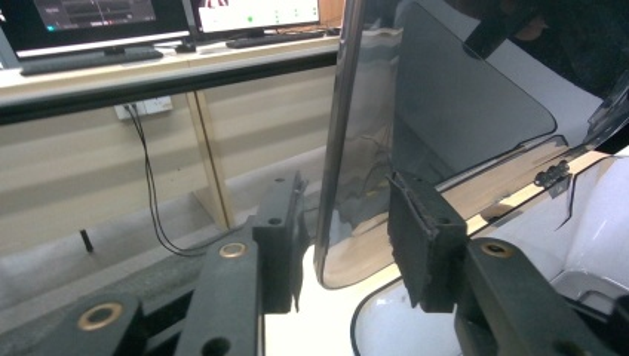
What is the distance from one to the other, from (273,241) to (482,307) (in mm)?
49

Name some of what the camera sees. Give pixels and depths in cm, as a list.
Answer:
- lid (459, 111): 16.7 cm

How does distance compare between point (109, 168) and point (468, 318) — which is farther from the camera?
point (109, 168)

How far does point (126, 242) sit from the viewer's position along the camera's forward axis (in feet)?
4.68

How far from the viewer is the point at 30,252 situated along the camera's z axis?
140.0cm

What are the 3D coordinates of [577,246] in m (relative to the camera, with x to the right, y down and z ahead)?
(0.196, 0.051, 0.239)

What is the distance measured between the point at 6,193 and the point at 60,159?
169 millimetres

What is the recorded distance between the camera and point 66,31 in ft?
3.80

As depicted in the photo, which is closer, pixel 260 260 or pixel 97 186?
pixel 260 260

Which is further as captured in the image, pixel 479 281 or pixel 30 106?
pixel 30 106

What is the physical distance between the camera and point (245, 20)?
143.4cm

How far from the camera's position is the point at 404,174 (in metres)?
0.12

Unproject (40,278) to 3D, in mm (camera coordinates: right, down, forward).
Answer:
(-1099, 399, 1280)

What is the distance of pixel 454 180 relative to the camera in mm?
179

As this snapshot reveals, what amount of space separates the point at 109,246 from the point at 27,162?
1.884 feet

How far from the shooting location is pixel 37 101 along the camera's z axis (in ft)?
2.14

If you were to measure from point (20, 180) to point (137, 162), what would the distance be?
315mm

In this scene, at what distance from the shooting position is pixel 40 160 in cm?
96.9
